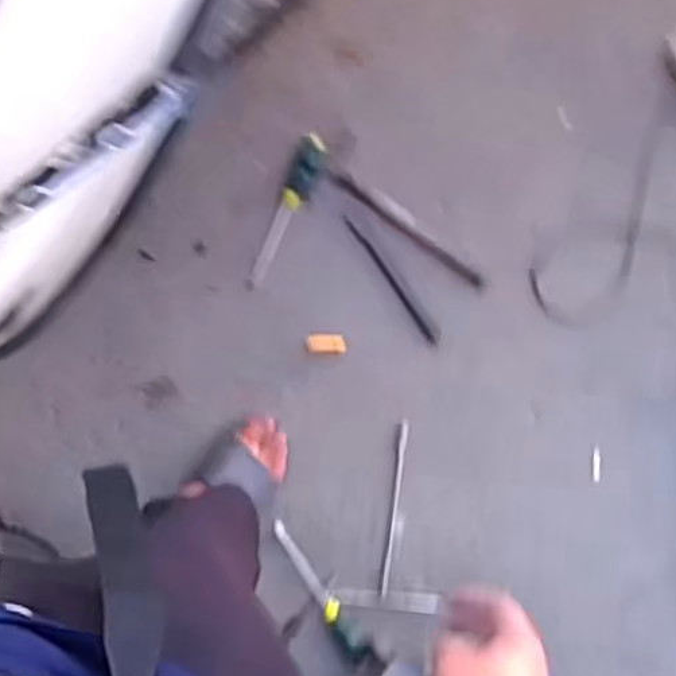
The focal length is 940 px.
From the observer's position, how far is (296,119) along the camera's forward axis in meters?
1.400

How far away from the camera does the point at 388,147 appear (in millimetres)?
1425

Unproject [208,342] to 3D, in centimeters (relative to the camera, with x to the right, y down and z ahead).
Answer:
(-19.4, 0.7, 139.3)

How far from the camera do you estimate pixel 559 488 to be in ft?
4.833

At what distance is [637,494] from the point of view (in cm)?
150.0

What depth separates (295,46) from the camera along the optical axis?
138.4cm

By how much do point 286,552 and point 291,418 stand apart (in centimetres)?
20.2

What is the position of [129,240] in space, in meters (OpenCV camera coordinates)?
(-0.304, -0.143, 1.365)

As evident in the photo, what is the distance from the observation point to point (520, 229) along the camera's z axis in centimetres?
146.5

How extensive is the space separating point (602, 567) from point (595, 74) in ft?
2.527

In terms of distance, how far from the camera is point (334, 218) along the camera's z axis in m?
1.423

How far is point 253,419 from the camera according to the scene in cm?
139.2

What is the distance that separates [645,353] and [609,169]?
30.1cm

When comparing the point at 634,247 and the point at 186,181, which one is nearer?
the point at 186,181

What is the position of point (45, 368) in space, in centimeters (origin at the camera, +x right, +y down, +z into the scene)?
(-42.7, 4.4, 135.8)

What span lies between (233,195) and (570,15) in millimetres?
595

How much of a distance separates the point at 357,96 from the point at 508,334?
434 millimetres

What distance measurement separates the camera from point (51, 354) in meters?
1.357

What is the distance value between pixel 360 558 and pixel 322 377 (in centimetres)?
27.9

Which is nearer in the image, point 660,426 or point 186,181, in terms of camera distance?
point 186,181
